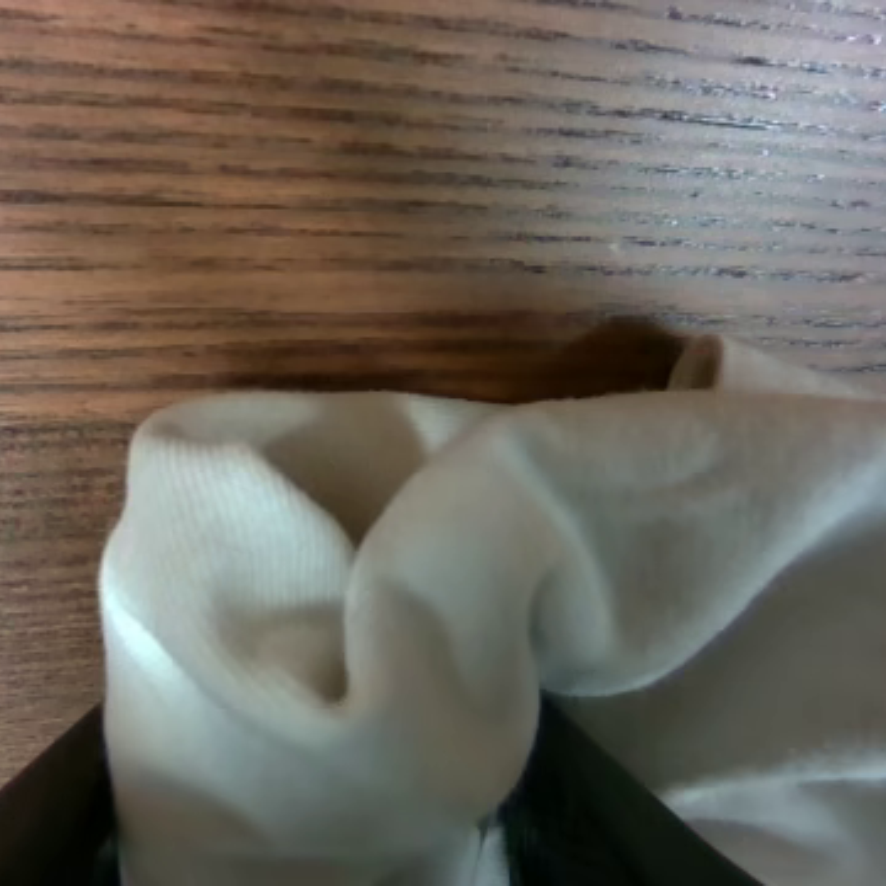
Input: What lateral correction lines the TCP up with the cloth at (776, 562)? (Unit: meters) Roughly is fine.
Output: Right by 0.04 meters
